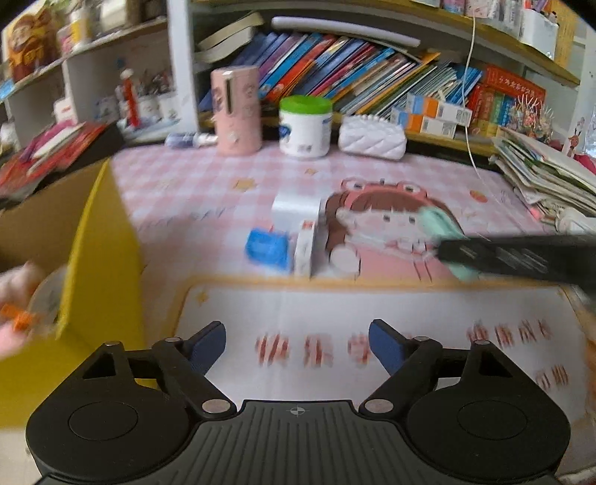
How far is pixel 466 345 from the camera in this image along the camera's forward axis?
220mm

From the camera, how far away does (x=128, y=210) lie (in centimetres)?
35.9

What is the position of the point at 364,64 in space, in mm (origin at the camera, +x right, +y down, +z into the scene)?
(138, -410, 474)

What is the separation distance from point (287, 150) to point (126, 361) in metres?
0.45

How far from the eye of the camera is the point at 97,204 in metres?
0.18

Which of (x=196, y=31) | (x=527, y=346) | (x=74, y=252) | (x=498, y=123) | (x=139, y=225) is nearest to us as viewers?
(x=74, y=252)

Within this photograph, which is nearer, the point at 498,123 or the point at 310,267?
the point at 310,267

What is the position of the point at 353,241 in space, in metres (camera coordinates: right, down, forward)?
(0.063, -0.019, 0.319)

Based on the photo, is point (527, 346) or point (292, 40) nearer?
point (527, 346)

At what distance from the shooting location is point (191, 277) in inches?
10.73

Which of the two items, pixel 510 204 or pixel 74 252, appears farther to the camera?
pixel 510 204

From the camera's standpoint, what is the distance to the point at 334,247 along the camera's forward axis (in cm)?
30.9

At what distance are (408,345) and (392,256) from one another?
21.6cm

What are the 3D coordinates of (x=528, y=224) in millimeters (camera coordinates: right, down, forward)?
(410, -61, 371)

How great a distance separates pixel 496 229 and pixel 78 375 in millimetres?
483

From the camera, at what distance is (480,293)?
0.26m

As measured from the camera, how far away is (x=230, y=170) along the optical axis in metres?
0.44

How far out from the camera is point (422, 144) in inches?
20.79

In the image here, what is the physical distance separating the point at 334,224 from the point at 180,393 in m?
0.30

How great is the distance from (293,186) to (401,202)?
0.16 meters

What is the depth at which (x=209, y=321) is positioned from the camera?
0.777 feet

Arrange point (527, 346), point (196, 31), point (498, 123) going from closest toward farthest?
point (527, 346) → point (196, 31) → point (498, 123)

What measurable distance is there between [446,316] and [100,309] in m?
0.29
